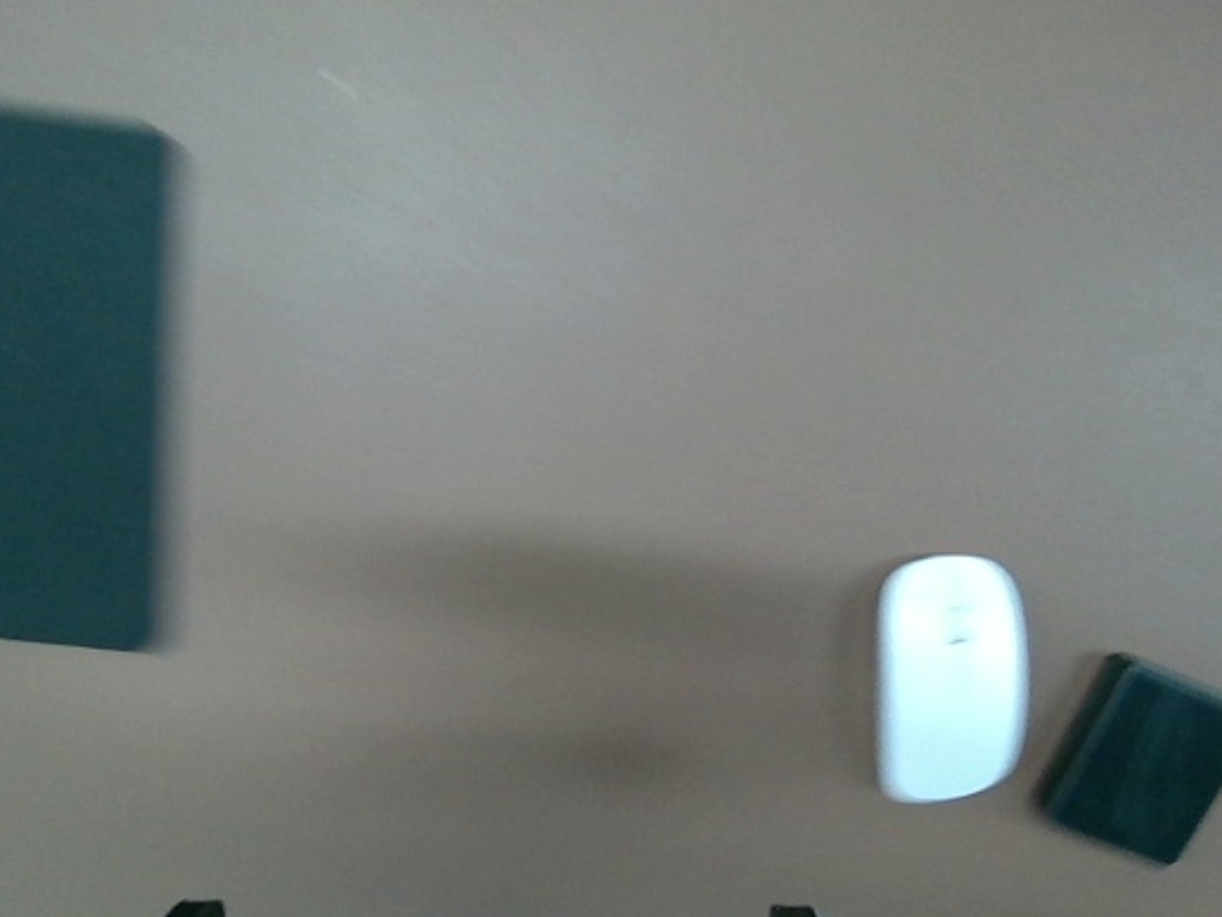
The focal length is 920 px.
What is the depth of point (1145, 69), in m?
0.361
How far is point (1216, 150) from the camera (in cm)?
37.0
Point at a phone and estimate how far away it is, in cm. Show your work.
Location: (1147, 754)
Endpoints: (1103, 843), (1187, 681)
Size in pixels = sqrt((1187 - 1103)^2 + (843 - 681)^2) = 182 px
Actual size: about 8.5 cm
Distance from the camera = focal length * actual size / size in pixels = 920 * 8.5 / 182 = 43.0 cm
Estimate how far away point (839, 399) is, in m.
0.384
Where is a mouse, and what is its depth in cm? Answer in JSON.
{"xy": [950, 676], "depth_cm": 38.6}
